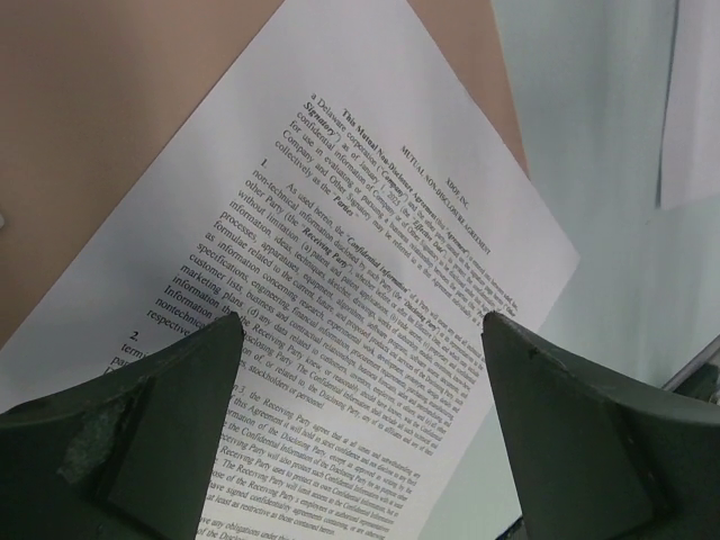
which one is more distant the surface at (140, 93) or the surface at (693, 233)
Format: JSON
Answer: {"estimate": "surface at (693, 233)"}
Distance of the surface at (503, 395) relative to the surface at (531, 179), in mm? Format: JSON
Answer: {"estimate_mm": 150}
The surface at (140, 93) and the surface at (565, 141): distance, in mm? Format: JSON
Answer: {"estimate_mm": 221}
